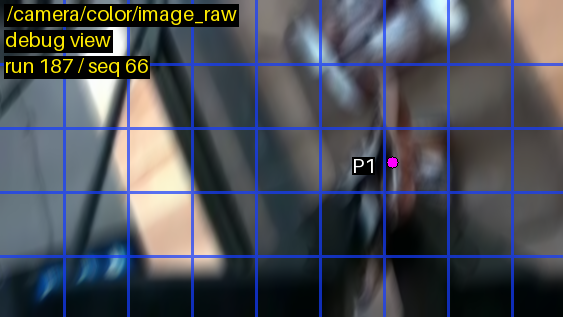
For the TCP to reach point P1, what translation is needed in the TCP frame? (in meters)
right by 0.003, then up by 0.018, then back by 0.019
